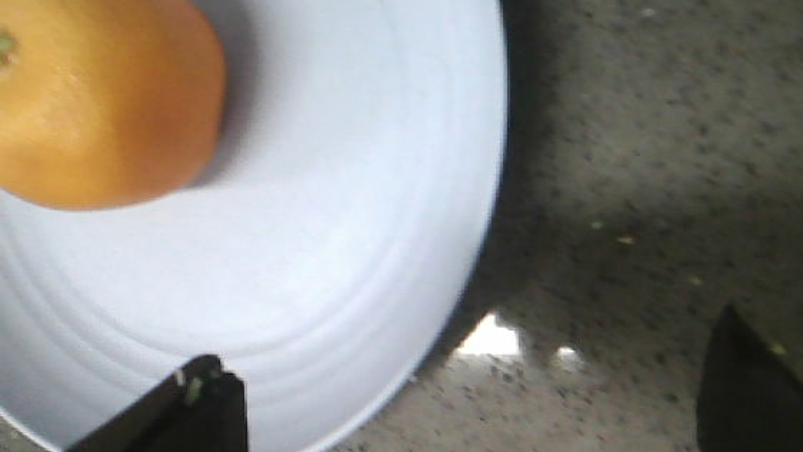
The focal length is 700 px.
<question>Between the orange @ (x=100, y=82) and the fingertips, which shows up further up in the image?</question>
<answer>The orange @ (x=100, y=82).</answer>
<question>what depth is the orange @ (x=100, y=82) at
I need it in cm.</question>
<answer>17.9 cm.</answer>
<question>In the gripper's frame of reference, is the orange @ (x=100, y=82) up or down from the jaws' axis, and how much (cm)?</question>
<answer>3.8 cm up.</answer>
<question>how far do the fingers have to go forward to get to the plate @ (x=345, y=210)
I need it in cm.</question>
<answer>10.7 cm.</answer>
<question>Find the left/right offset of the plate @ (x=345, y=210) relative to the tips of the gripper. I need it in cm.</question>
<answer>3.7 cm left.</answer>
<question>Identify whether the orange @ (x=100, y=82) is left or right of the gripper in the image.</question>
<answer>Left.</answer>
